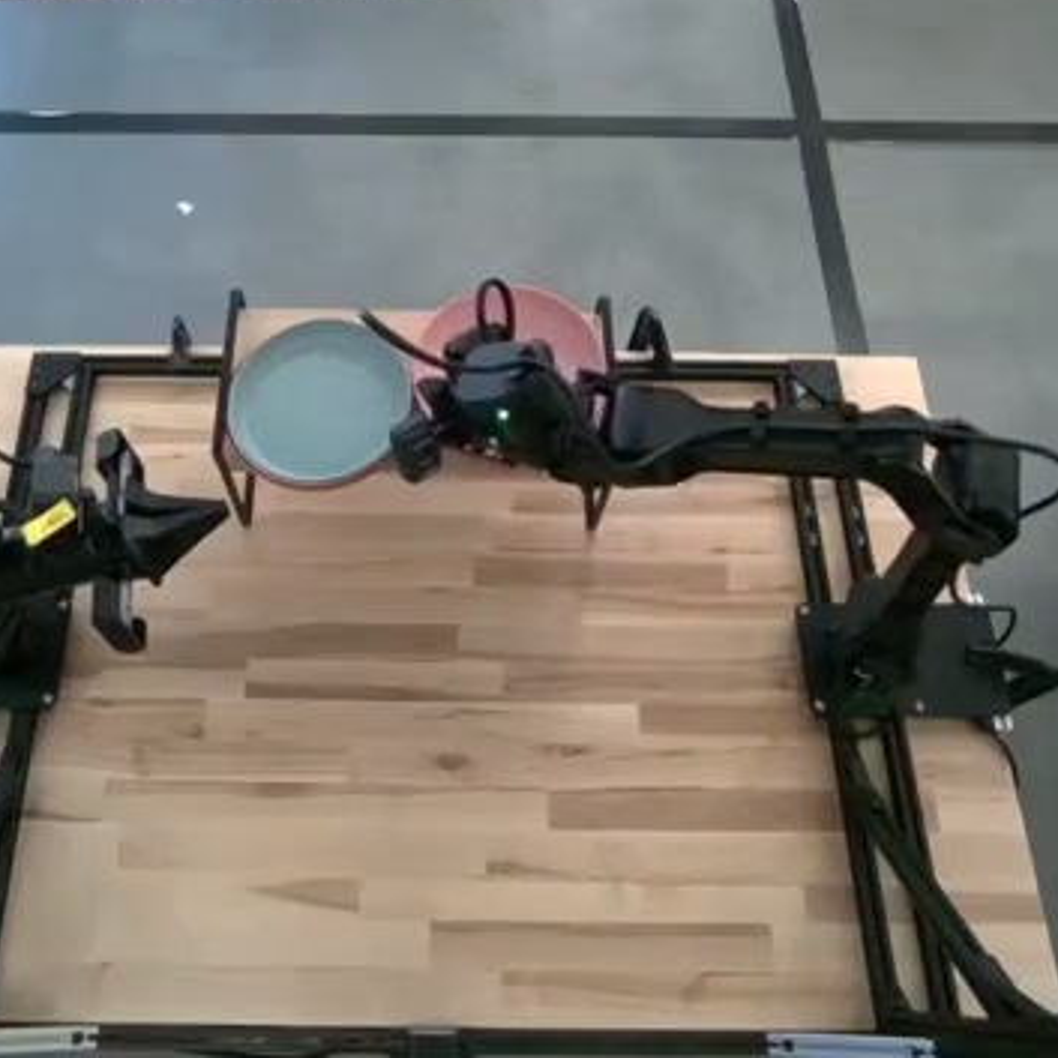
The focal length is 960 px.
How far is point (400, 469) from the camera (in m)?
0.835
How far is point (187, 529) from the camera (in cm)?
71.1
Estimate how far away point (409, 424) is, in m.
0.809
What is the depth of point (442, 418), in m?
0.838
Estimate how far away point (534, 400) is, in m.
0.716
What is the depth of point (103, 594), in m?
0.657
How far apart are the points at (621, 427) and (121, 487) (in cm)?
39.1
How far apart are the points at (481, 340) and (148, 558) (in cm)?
32.1
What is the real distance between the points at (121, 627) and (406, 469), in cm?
28.4
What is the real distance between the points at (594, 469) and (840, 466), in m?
0.174
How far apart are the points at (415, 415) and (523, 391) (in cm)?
13.6
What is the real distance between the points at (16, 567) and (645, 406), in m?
0.486
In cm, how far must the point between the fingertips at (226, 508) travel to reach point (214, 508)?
1.0
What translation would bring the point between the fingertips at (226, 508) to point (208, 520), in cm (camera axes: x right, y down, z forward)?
-1.2, 0.9, -0.6
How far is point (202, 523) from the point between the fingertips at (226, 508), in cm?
2.1
